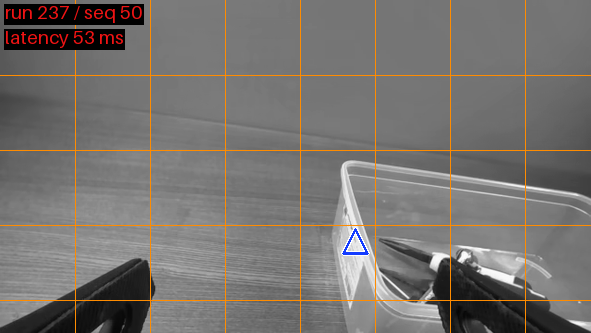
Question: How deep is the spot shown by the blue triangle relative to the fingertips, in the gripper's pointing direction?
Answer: 0.123 metres

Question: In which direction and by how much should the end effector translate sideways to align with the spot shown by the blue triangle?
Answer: right 0.049 metres

